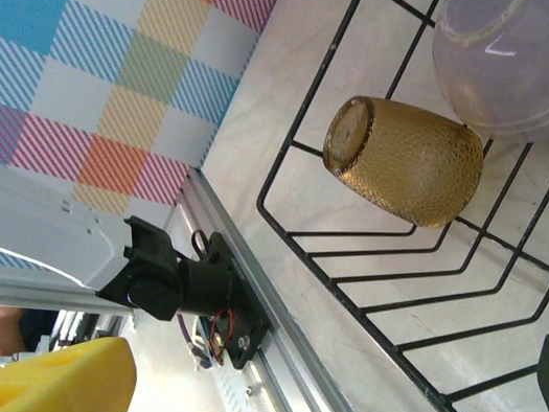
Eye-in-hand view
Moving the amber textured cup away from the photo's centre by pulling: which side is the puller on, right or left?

right

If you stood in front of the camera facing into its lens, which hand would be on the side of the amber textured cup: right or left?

left

